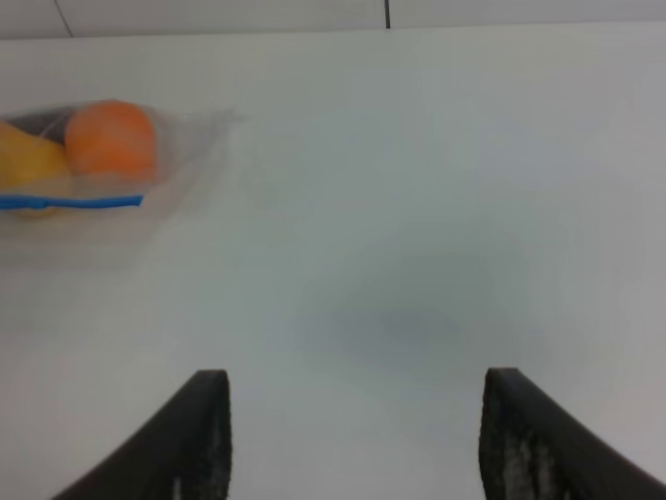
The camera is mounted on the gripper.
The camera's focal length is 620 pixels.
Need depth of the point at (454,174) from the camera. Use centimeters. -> About 51.4 cm
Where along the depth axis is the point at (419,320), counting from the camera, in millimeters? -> About 422 mm
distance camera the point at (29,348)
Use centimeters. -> About 45.2 cm
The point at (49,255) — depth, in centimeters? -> About 51.0 cm
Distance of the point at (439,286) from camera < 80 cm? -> Yep
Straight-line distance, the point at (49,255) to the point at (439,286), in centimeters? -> About 31.2 cm
